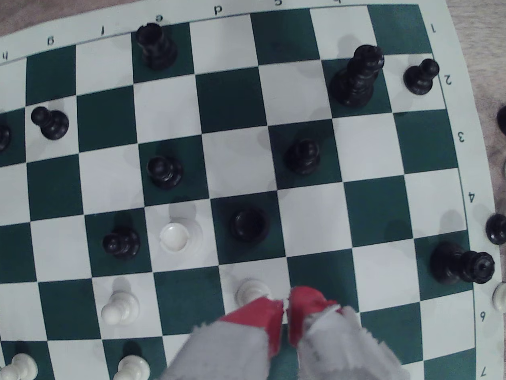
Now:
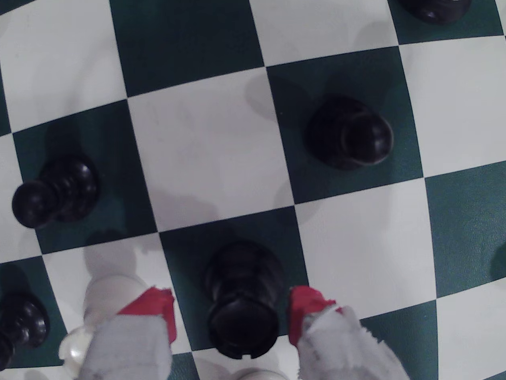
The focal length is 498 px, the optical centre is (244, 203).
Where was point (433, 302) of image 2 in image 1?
[350, 250]
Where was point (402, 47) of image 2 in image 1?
[333, 119]
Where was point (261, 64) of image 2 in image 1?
[266, 124]
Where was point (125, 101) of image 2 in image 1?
[200, 135]
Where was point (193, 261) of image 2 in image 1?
[225, 215]
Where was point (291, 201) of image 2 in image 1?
[275, 188]
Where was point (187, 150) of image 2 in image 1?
[228, 161]
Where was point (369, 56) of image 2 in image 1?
[316, 123]
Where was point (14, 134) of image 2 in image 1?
[139, 144]
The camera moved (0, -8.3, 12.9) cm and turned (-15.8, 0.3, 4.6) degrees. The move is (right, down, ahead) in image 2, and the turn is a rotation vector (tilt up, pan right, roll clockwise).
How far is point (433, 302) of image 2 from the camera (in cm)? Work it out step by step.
In image 1: (350, 250)
Lens distortion: too large to triangulate
Estimated depth ≈ 13.6 cm
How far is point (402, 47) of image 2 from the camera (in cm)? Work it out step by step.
In image 1: (333, 119)
Lens distortion: too large to triangulate
Estimated depth ≈ 12.2 cm
